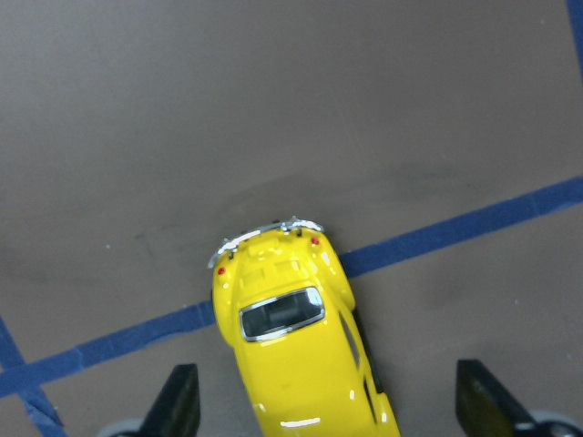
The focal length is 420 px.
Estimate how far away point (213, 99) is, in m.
0.145
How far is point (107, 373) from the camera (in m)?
0.167
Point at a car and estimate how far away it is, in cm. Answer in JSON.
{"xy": [284, 305], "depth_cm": 12.9}
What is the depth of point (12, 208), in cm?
15.2
